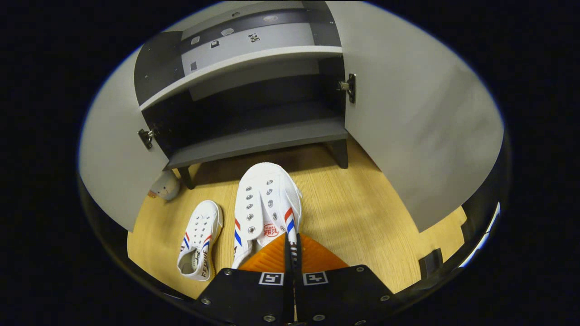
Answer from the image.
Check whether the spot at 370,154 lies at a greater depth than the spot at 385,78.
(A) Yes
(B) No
(A)
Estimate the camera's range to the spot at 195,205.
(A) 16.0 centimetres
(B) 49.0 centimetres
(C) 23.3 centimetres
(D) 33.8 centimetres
(D)
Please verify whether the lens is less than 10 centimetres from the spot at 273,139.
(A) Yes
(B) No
(B)
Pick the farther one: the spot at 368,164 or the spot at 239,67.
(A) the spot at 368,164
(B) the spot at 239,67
(A)
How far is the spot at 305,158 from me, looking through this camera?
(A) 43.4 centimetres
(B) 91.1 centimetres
(A)
